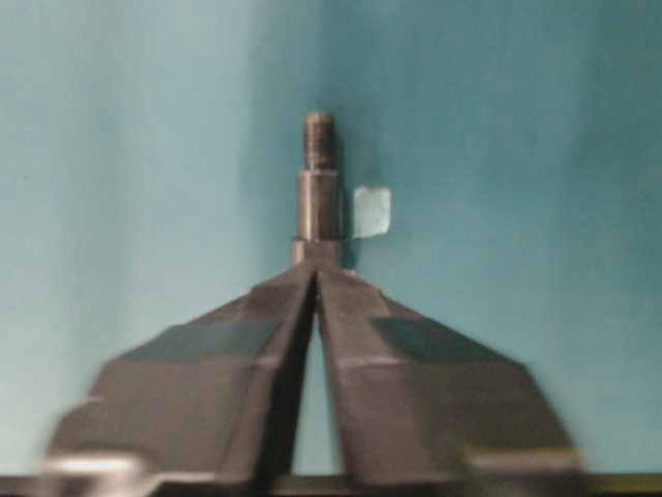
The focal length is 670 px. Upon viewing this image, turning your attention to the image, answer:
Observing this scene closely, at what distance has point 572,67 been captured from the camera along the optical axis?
0.698ft

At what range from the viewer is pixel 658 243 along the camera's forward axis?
0.226 meters

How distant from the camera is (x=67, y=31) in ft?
0.682

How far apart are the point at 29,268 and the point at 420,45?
147 millimetres

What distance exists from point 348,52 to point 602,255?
0.108 m

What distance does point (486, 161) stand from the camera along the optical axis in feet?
0.718

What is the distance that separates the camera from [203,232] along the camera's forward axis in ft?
0.730

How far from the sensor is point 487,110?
8.47 inches

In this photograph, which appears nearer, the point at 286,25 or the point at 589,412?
the point at 286,25

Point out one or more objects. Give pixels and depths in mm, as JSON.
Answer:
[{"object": "shaft", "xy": [318, 196], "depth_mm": 209}]

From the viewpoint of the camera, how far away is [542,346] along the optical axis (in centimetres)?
23.3

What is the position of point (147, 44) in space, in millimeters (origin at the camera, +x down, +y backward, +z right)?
(-67, -209, -56)

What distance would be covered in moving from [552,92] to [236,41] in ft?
0.333

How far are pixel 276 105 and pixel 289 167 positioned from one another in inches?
0.79

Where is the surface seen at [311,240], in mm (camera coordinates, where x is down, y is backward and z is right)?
(-5, -210, -5)

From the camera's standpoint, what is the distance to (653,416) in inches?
9.44
